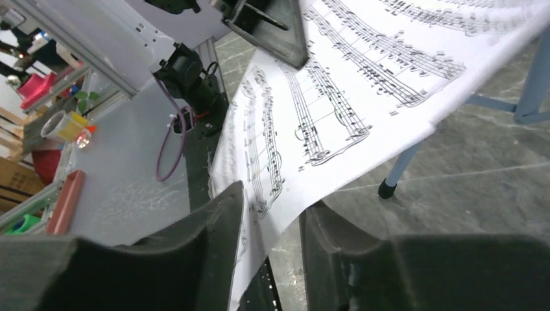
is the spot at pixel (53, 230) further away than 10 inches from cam yes
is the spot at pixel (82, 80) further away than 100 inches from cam no
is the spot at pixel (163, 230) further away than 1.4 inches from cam yes
